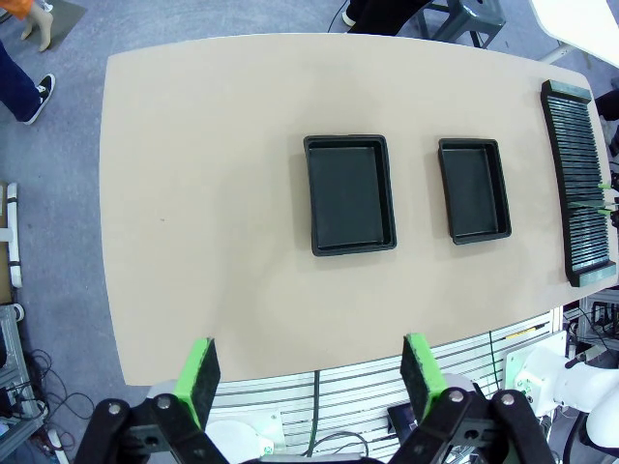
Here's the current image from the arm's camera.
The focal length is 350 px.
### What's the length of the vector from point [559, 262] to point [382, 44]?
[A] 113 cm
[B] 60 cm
[B]

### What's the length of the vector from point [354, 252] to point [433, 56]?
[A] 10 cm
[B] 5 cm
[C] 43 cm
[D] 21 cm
[C]

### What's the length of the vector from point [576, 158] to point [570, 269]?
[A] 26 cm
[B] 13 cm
[A]

